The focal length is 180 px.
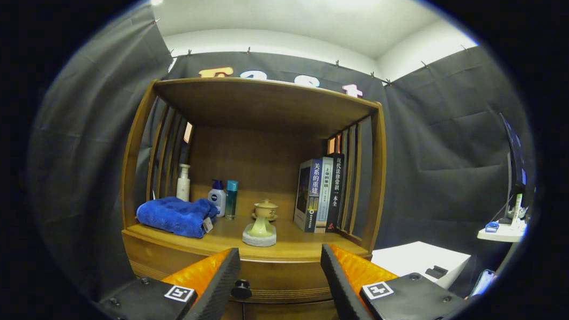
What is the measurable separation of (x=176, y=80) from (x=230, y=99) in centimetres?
16.1

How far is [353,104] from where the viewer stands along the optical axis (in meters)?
0.41

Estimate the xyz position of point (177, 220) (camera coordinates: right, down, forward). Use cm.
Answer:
(-23.2, 14.4, 30.7)

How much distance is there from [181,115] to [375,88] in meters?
1.75

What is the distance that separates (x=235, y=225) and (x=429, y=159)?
1280 millimetres

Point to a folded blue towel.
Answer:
(176, 215)

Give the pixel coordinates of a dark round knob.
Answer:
[241,289]

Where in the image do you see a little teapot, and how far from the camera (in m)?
[265,209], 0.563 m

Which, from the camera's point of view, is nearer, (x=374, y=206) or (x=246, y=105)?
(x=374, y=206)

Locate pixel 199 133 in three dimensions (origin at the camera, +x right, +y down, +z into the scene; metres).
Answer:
(-0.355, -0.137, 0.675)

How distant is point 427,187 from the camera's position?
89.1 centimetres

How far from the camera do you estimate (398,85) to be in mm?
1367

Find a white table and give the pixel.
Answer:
(419,260)

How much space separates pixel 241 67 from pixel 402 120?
1.49 meters

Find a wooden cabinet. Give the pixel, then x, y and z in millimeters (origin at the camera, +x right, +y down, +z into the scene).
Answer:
(255,138), at (-118, -100, 703)

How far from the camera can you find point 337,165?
52.2 cm

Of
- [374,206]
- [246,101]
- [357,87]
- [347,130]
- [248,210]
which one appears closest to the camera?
[374,206]

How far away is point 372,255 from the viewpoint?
0.30m

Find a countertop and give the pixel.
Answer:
(303,249)

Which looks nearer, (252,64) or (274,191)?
(274,191)

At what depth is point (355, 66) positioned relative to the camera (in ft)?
5.50

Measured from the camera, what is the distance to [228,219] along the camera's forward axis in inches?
21.63

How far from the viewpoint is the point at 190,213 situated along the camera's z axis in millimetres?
337
